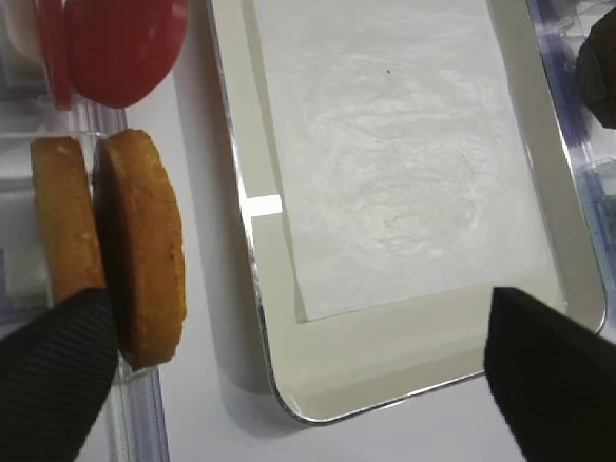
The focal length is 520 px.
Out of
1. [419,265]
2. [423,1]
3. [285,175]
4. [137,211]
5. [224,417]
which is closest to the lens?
[137,211]

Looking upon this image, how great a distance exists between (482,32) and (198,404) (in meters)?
0.33

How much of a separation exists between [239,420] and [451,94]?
0.26 m

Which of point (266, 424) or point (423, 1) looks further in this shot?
point (423, 1)

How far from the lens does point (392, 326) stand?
32.7 centimetres

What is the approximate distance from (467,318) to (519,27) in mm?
227

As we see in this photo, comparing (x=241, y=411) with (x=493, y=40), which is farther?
(x=493, y=40)

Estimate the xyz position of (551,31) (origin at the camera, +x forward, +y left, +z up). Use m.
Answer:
(0.433, -0.204, 0.168)

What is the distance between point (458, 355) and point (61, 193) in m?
0.26

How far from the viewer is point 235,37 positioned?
315 millimetres

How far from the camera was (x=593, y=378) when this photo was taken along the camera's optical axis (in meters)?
0.08

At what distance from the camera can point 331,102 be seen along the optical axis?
33.5cm

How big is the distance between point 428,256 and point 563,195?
121mm

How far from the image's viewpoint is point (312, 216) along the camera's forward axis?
31.7cm

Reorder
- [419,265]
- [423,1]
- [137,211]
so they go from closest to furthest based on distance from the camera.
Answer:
1. [137,211]
2. [419,265]
3. [423,1]

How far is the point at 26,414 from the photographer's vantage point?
87 millimetres

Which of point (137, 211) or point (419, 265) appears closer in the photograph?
point (137, 211)

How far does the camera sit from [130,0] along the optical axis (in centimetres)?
23.4

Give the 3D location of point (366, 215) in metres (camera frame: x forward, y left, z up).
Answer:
(0.332, -0.038, 0.010)

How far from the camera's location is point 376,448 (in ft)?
1.02

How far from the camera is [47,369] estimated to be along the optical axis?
9.2 cm

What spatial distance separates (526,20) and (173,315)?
14.02 inches

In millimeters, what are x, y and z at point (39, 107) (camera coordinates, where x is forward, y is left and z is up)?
(268, 141, 65)
